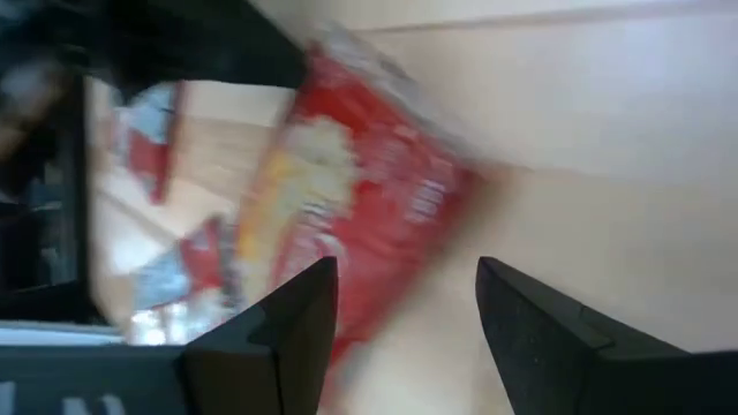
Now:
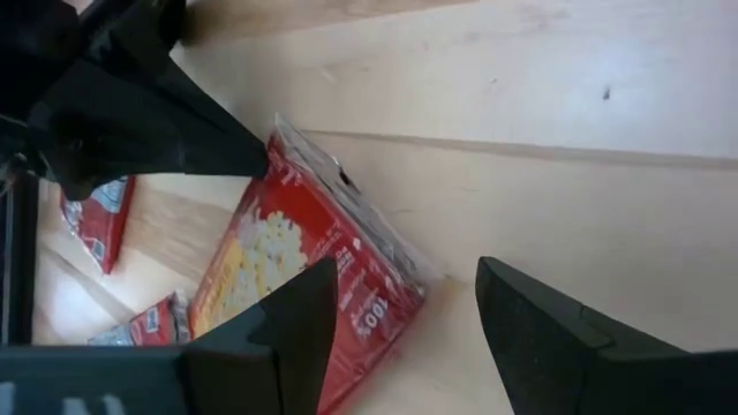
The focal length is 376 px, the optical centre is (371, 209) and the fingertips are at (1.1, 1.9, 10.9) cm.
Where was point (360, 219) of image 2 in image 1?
[408, 109]
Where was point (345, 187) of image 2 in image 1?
[394, 80]
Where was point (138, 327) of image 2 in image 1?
[186, 254]
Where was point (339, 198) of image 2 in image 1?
[386, 93]
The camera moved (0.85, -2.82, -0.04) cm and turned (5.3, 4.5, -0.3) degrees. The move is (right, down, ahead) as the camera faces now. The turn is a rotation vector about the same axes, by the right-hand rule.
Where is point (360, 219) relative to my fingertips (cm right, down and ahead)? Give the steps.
Match in image 1: (408, 109)
Lens distortion: small
Corrected for the turn = (408, 109) rotated by (-5.3, -4.5, 0.3) degrees = (378, 146)
Shift in y = 146 - 219 = -73 px
Pixels from centre = 146 - 209 = -63 px
Depth = (focal length * move down - pixels from centre * move ahead) / shift = (376 * (-2.82) - (-63) * (-0.04)) / (-73) = (-1060.32 - 2.52) / (-73) = -1062.84 / (-73) = 14.6 cm
Right of the camera = (x - centre x) * depth / focal length = (360 - 371) * 14.6 / 376 = -0.4 cm
Down from the camera = (y - centre y) * depth / focal length = (219 - 209) * 14.6 / 376 = 0.4 cm
From the fingertips = (right, down, depth) - fingertips = (-0.4, 0.4, 14.6) - (1.1, 1.9, 10.9) = (-1.5, -1.5, 3.7) cm
Between the fingers? no
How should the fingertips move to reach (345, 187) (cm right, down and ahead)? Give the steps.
Match in image 1: (394, 80)
Lens distortion: small
Corrected for the turn = (394, 80) rotated by (-5.3, -4.5, 0.3) degrees = (365, 118)
Shift in y = 118 - 187 = -69 px
Pixels from centre = 118 - 209 = -91 px
Depth = (focal length * move down - pixels from centre * move ahead) / shift = (376 * (-2.82) - (-91) * (-0.04)) / (-69) = (-1060.32 - 3.64) / (-69) = -1063.96 / (-69) = 15.4 cm
Right of the camera = (x - centre x) * depth / focal length = (345 - 371) * 15.4 / 376 = -1.1 cm
Down from the camera = (y - centre y) * depth / focal length = (187 - 209) * 15.4 / 376 = -0.9 cm
From the fingertips = (right, down, depth) - fingertips = (-1.1, -0.9, 15.4) - (1.1, 1.9, 10.9) = (-2.2, -2.8, 4.5) cm
Between the fingers? no
